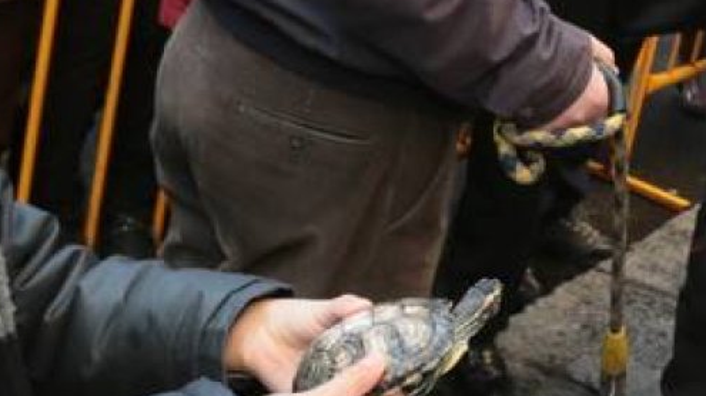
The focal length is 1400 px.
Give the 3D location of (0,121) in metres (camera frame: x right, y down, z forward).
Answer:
(-0.94, -0.20, 3.68)

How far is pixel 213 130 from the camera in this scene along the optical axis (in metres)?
2.49

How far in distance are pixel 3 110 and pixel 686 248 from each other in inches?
99.6

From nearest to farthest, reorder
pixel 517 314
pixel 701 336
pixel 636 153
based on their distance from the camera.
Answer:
pixel 701 336 < pixel 517 314 < pixel 636 153

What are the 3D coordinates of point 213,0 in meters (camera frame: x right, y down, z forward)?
(-0.25, -0.36, 2.52)

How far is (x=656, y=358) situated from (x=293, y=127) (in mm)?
2100

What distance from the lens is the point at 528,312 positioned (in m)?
4.32

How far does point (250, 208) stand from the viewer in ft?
8.19

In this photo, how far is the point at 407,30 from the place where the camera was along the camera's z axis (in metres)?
2.23

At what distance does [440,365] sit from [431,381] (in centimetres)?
2

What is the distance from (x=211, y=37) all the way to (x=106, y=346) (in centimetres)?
94

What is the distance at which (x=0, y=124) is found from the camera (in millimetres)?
3687

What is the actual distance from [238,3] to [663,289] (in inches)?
102

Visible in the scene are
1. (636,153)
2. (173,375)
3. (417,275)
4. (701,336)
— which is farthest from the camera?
(636,153)

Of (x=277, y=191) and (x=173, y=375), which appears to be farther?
(x=277, y=191)

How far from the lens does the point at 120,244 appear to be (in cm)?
416

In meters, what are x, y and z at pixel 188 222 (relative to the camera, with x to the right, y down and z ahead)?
(-0.32, 0.05, 2.74)

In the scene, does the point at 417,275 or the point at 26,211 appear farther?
the point at 417,275

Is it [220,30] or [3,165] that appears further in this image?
[3,165]

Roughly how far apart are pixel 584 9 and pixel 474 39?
1386 mm

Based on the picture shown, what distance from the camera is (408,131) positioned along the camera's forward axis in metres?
2.54

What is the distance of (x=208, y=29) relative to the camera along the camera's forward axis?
252cm

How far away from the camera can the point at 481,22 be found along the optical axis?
89.2 inches
